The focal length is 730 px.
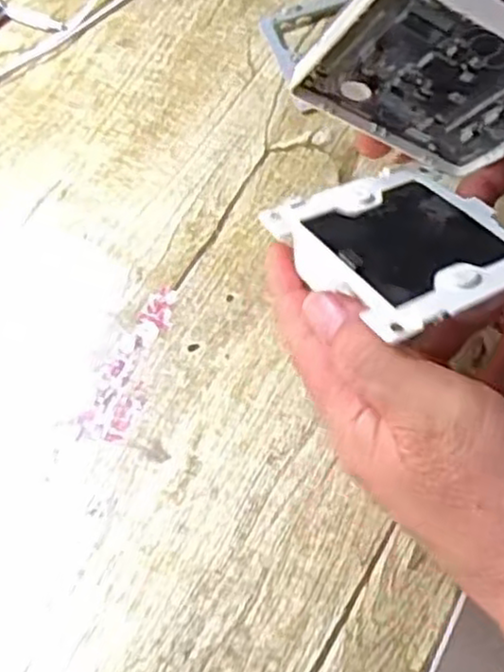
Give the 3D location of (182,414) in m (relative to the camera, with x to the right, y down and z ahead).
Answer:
(-0.032, 0.037, 0.359)

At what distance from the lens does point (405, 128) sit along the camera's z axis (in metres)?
0.29

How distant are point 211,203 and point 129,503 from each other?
0.546ft

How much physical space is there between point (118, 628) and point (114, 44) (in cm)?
35.3

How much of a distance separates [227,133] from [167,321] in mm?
126

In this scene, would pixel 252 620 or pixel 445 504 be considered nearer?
pixel 445 504

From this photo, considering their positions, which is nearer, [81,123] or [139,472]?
[139,472]

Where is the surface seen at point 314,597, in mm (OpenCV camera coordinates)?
(27, 108, 315)

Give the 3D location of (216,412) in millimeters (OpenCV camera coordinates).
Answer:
(-17, 36, 357)

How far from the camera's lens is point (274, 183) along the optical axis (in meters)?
0.41

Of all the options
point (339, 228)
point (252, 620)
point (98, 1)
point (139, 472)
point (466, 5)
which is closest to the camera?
point (466, 5)

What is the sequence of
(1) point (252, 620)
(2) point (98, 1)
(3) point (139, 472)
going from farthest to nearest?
(2) point (98, 1) > (3) point (139, 472) > (1) point (252, 620)

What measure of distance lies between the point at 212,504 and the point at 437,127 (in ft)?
0.62

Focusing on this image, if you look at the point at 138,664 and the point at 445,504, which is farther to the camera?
the point at 138,664

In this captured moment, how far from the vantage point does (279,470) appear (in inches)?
13.38

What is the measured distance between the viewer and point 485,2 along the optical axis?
0.716 ft

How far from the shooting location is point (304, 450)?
13.45 inches

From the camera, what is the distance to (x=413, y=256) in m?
0.27

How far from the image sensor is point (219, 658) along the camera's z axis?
311mm

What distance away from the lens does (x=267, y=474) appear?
1.115 feet

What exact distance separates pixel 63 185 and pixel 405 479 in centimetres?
28.5

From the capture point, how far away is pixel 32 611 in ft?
1.09

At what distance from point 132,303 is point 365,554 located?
0.560ft
